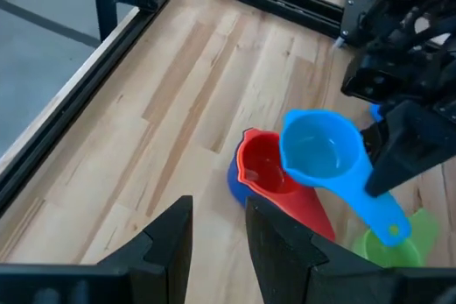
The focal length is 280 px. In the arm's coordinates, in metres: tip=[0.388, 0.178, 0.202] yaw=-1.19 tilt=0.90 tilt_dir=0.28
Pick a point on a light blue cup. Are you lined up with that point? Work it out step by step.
Light blue cup: pixel (324, 158)
Where the gripper would land if lowered vertically: (182, 285)
Gap right in the picture ≈ 0.125 m
Gap up in the picture ≈ 0.101 m
Picture right, in the arm's axes = (cos(yaw), sin(yaw)) = (cos(-1.19), sin(-1.19)) = (0.372, -0.928)
Picture up, in the arm's axes = (-sin(yaw), cos(yaw)) = (0.928, 0.372)
Move = gap right * picture right + gap up * picture up = 0.125 * (0.372, -0.928) + 0.101 * (0.928, 0.372) = (0.140, -0.078) m
New position = tip + move = (0.388, 0.178) + (0.140, -0.078) = (0.528, 0.100) m
Distance to move = sqrt(0.140^2 + (-0.078)^2) = 0.160 m
Lined up (within 0.02 m)? 0.160 >= 0.02, so no
